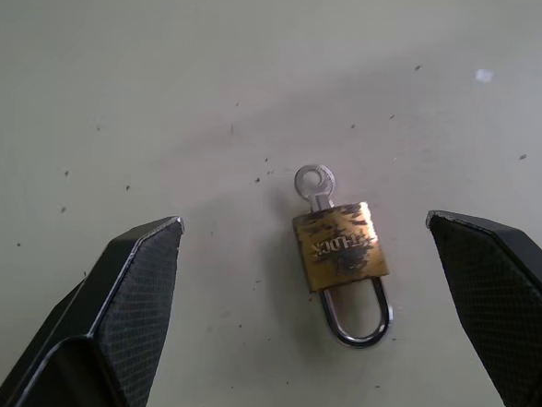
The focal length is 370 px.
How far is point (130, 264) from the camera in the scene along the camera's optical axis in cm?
7.0

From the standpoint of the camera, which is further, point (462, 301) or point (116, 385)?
point (462, 301)

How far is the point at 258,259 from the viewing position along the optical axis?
122 mm

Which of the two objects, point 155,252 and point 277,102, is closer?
point 155,252

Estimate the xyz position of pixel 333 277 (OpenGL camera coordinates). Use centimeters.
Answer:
(1.8, -2.1, -10.5)

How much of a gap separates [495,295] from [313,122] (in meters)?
0.09

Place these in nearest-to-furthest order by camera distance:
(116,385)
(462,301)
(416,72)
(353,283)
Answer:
1. (116,385)
2. (462,301)
3. (353,283)
4. (416,72)

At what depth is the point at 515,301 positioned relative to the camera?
0.07m

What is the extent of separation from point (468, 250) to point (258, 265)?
0.06 meters

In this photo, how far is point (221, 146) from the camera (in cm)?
13.5

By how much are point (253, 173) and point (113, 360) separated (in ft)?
0.27

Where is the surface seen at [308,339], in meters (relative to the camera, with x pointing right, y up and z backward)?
(0.011, -0.041, -0.111)

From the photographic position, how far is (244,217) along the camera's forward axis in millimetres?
127

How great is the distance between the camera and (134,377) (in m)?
0.07

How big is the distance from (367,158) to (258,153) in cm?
3.9

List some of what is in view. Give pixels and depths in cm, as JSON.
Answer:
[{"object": "key", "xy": [312, 182], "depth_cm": 12.7}, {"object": "brass padlock", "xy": [337, 245], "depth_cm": 10.8}]

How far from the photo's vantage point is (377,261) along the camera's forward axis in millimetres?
105

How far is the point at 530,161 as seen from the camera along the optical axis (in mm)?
128
